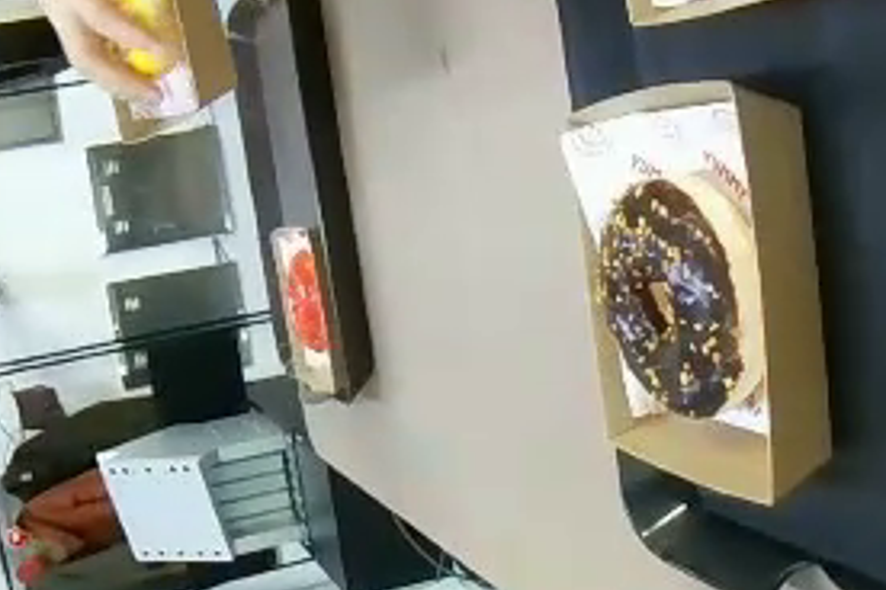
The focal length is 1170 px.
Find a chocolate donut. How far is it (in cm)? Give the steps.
Location: (678, 261)
Edge pixels: (672, 179), (684, 413)
Apparent size = sqrt((684 - 672)^2 + (413 - 179)^2) = 234 px
Actual size: about 9.0 cm
Depth = focal length * actual size / apparent size = 1170 * 9.0 / 234 = 45.0 cm
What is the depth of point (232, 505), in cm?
219.7
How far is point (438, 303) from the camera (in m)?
0.799
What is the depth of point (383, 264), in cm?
90.0
